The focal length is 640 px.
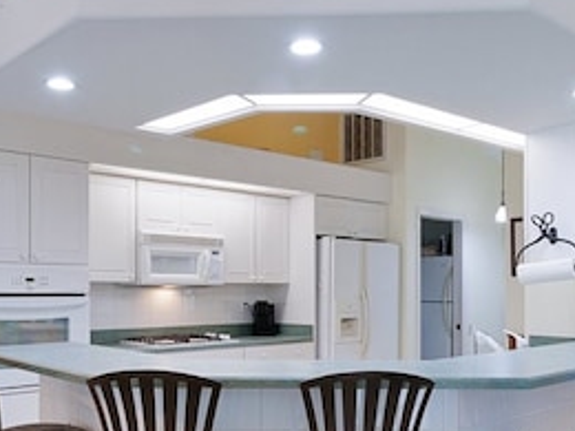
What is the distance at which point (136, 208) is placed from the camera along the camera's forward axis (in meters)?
4.60

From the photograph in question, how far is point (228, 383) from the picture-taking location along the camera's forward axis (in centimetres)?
181

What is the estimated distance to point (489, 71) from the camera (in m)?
2.58

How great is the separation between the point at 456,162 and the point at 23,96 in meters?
4.70

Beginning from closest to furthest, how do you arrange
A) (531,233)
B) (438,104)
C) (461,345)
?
(438,104) < (531,233) < (461,345)

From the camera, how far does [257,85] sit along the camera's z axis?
271 centimetres

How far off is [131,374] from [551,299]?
263 centimetres

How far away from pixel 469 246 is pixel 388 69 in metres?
4.58

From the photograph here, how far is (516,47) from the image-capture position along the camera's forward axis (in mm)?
2323

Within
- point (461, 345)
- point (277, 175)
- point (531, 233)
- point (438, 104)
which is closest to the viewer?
point (438, 104)

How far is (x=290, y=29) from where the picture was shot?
2.16 m

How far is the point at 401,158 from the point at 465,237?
1.22 m

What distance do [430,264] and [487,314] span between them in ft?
3.05

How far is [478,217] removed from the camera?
6.84 metres

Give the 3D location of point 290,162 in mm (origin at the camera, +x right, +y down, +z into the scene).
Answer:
(26, -416, 5394)

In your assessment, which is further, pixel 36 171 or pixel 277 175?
pixel 277 175

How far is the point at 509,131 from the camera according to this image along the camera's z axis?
3.56 meters

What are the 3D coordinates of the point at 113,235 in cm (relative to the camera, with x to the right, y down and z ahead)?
(-121, 15, 445)

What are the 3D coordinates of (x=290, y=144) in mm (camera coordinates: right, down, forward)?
(33, -711, 6864)

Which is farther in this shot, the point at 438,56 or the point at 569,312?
the point at 569,312

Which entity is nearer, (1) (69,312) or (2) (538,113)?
(2) (538,113)

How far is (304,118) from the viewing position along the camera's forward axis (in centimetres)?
693

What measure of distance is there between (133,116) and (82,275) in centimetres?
135
